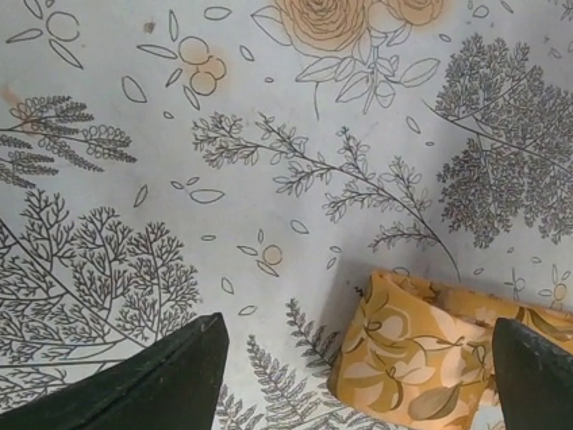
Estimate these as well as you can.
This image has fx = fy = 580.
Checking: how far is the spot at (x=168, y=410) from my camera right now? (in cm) 11.0 centimetres
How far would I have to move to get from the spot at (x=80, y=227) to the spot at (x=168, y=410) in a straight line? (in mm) 88 millimetres
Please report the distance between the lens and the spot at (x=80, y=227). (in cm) 18.2 centimetres
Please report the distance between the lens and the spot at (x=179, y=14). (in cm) 18.7 centimetres
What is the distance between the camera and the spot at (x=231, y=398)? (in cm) 21.0 centimetres
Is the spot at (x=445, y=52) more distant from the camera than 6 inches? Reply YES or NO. YES
